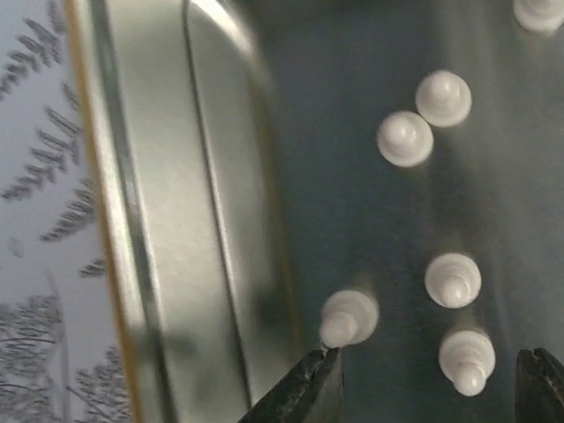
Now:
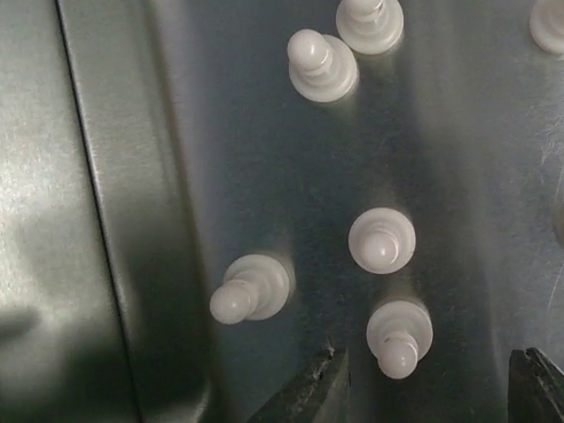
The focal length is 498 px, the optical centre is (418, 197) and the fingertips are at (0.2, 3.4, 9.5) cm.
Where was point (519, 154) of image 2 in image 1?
out of view
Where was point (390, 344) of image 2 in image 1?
[462, 367]
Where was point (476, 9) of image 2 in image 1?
[530, 88]
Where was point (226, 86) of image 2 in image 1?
[324, 151]
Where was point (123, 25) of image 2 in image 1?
[240, 103]
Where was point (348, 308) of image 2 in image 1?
[424, 335]
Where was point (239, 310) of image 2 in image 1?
[342, 336]
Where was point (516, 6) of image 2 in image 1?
out of view
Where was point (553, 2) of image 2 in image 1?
out of view
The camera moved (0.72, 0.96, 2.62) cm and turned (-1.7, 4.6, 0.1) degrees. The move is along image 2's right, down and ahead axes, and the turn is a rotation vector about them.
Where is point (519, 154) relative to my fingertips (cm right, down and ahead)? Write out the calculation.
Same point in image 1: out of view, so can't triangulate
Estimated depth ≈ 12.4 cm
Right of the camera = (x − centre x) × depth / focal length = (519 − 418) × 12.4 / 498 = 2.5 cm
Down from the camera = (y − centre y) × depth / focal length = (154 − 197) × 12.4 / 498 = -1.1 cm
From the fingertips = (right, down, depth) − fingertips = (2.5, -1.1, 12.4) − (0.2, 3.4, 9.5) = (2.3, -4.5, 2.9) cm
If I closed now, would that point be between the fingertips? no
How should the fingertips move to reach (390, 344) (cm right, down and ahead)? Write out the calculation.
Same point in image 1: (462, 367)
Lens distortion: small
Corrected for the turn = (462, 367) rotated by (1.7, -4.6, -0.1) degrees = (422, 350)
Shift in x = 422 − 390 = 32 px
Pixels from centre = 422 − 418 = 4 px
Depth = (focal length × move right − pixels from centre × move ahead) / shift = (498 × 0.72 − 4 × 2.62) / 32 = (358.56 − 10.48) / 32 = 348.08 / 32 = 10.9 cm
Right of the camera = (x − centre x) × depth / focal length = (390 − 418) × 10.9 / 498 = -0.6 cm
Down from the camera = (y − centre y) × depth / focal length = (344 − 197) × 10.9 / 498 = 3.2 cm
From the fingertips = (right, down, depth) − fingertips = (-0.6, 3.2, 10.9) − (0.2, 3.4, 9.5) = (-0.8, -0.2, 1.4) cm
If I closed now, would that point be between the fingertips? maybe
